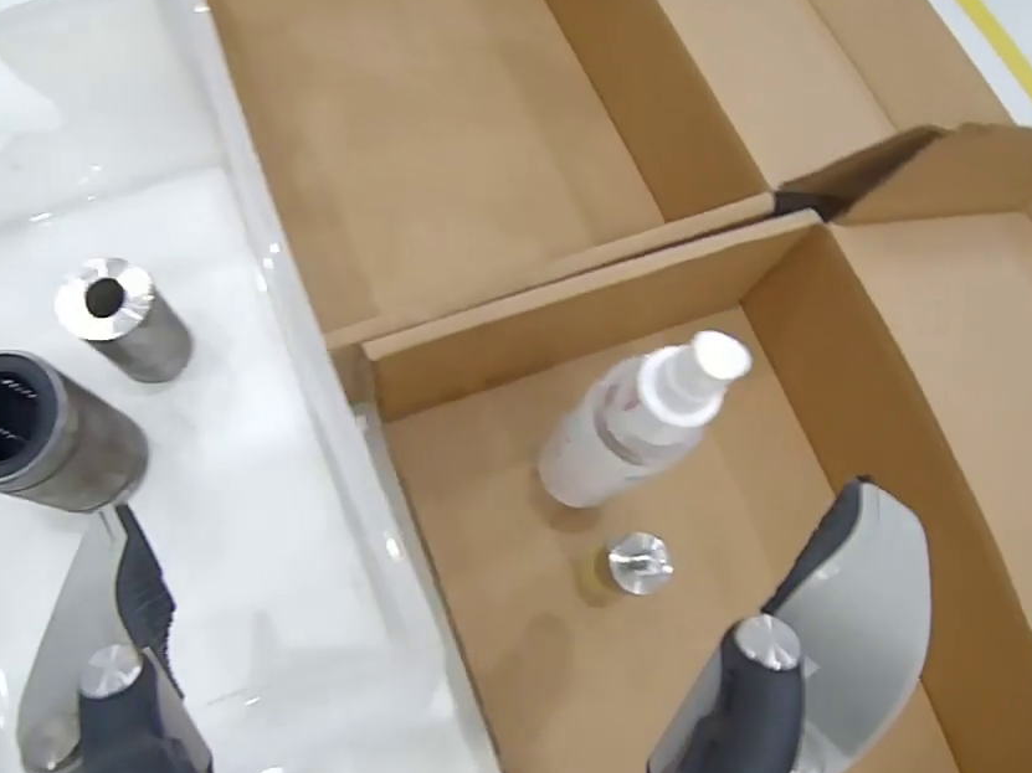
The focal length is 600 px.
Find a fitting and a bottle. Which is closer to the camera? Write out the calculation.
Fitting: at (638, 563), depth ≈ 26.0 cm
Bottle: at (633, 417), depth ≈ 18.4 cm
Comparison: 18.4 < 26.0
Answer: bottle
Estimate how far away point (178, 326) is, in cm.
27.2
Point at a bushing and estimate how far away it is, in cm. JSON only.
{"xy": [122, 319], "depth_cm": 23.9}
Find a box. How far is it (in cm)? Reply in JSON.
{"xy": [932, 329], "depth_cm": 25.5}
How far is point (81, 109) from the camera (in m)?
0.257
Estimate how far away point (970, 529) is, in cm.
23.6
